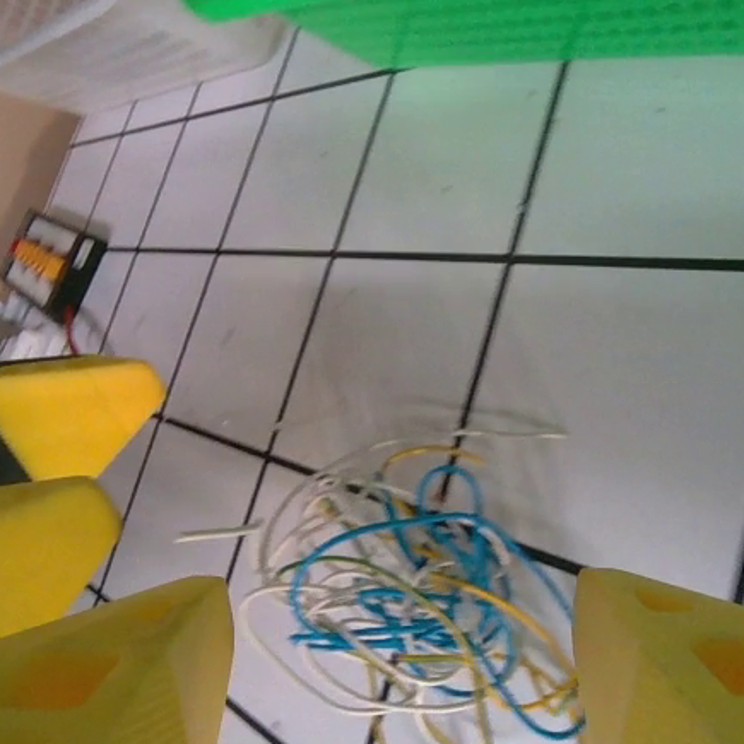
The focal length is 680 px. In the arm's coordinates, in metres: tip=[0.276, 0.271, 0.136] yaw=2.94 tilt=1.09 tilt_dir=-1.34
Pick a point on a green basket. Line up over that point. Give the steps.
Green basket: at (397, 2)
Going straight down, the gripper lands at: (688, 648)
Offset right in the image ≈ -0.034 m
Offset up in the image ≈ 0.211 m
Image right, in the arm's axes = (cos(yaw), sin(yaw)) = (cos(2.94), sin(2.94)) = (-0.980, 0.200)
Image up, in the arm's axes = (-sin(yaw), cos(yaw)) = (-0.200, -0.980)
Move = offset right · image right + offset up · image up = -0.034 · (-0.980, 0.200) + 0.211 · (-0.200, -0.980) = (-0.009, -0.214) m
New position = tip + move = (0.276, 0.271) + (-0.009, -0.214) = (0.267, 0.057) m
Distance to move = √((-0.009)² + (-0.214)²) = 0.214 m
Already lined up (within 0.02 m)? 0.214 ≥ 0.02, so no
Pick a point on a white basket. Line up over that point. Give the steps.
White basket: at (74, 26)
Going straight down, the gripper lands at: (688, 648)
Offset right in the image ≈ -0.215 m
Offset up in the image ≈ 0.310 m
Image right, in the arm's axes = (cos(yaw), sin(yaw)) = (cos(2.94), sin(2.94)) = (-0.980, 0.200)
Image up, in the arm's axes = (-sin(yaw), cos(yaw)) = (-0.200, -0.980)
Move = offset right · image right + offset up · image up = -0.215 · (-0.980, 0.200) + 0.310 · (-0.200, -0.980) = (0.149, -0.347) m
New position = tip + move = (0.276, 0.271) + (0.149, -0.347) = (0.425, -0.076) m
Distance to move = √(0.149² + (-0.347)²) = 0.378 m
Already lined up (within 0.02 m)? 0.378 ≥ 0.02, so no
